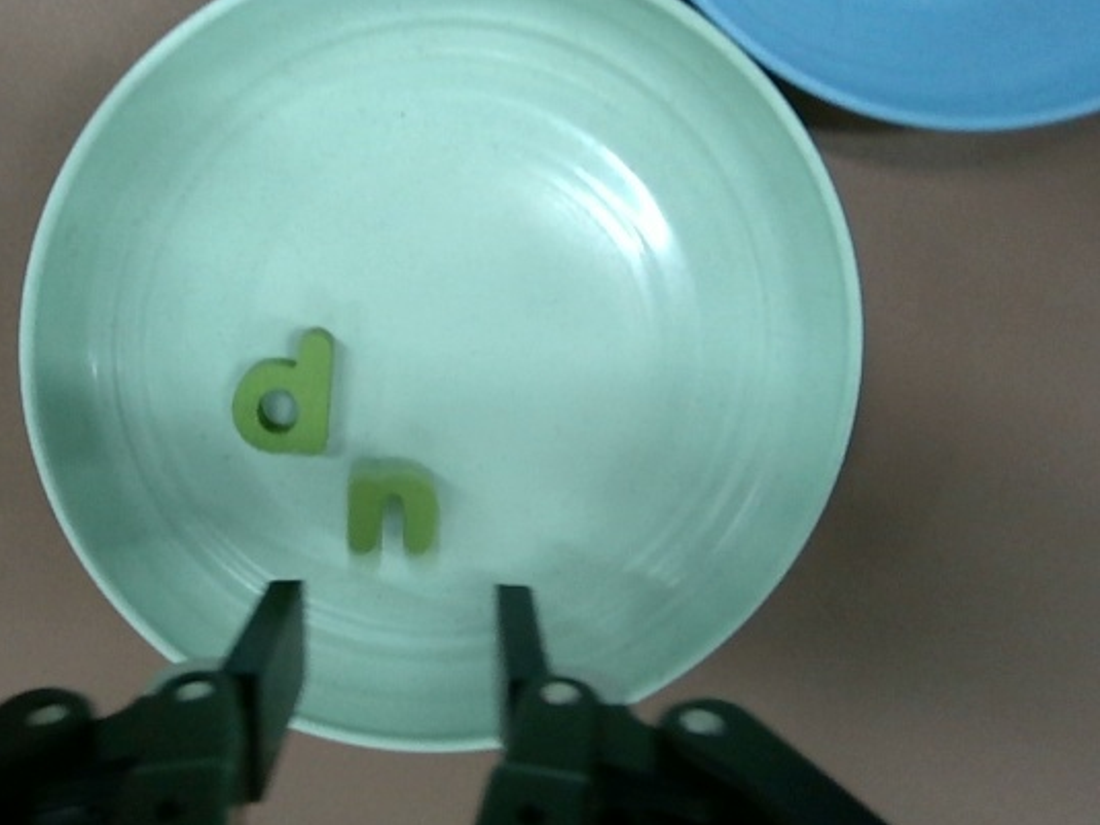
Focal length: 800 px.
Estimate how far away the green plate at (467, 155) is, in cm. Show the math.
Real size ≈ 19.6 cm
Opposite edges: (37, 462), (840, 213)
Size in the image = √((840 - 37)² + (462 - 213)²) = 841 px
Depth = focal length × real size / size in the image = 800 × 19.6 / 841 = 18.6 cm
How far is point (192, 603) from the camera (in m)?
0.207
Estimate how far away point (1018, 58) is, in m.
0.189
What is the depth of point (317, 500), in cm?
21.5
